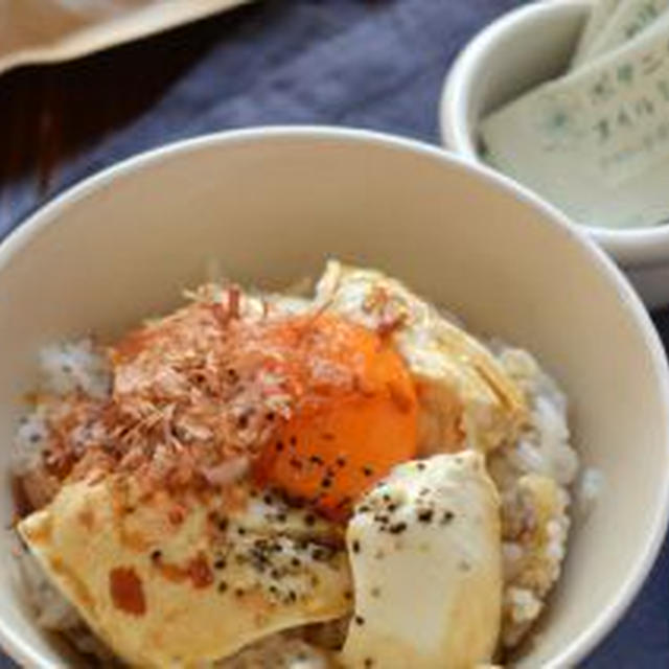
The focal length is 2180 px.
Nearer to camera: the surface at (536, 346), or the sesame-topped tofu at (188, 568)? The sesame-topped tofu at (188, 568)
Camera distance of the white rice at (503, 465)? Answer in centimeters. 42.2 centimeters
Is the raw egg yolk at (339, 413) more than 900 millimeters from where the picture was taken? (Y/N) N
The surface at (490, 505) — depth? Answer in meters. 0.394 meters
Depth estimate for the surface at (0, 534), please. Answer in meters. 0.408 meters
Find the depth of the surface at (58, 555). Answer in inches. 15.4 inches
